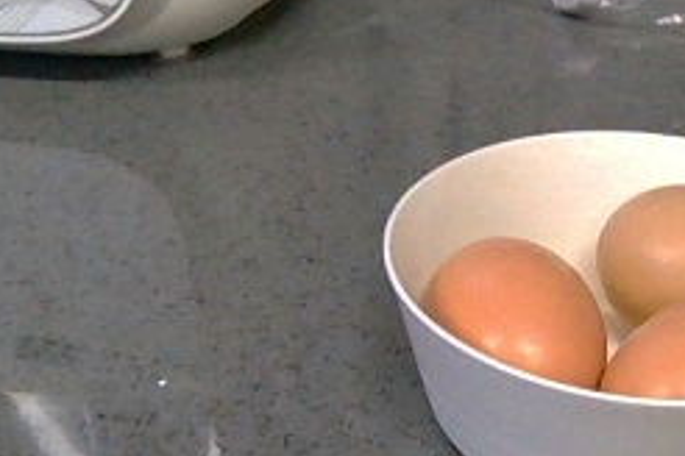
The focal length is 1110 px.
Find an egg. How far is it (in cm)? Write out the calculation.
Position in the image: (502, 293)
Edge pixels: (442, 264), (606, 346)
Apparent size = √((606 − 442)² + (346 − 264)²) = 183 px
True size ≈ 4.3 cm
Distance from the camera = focal length × true size ÷ apparent size = 1110 × 4.3 ÷ 183 = 26.1 cm
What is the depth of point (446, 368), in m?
0.230
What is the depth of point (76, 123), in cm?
41.7
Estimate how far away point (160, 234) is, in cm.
34.7
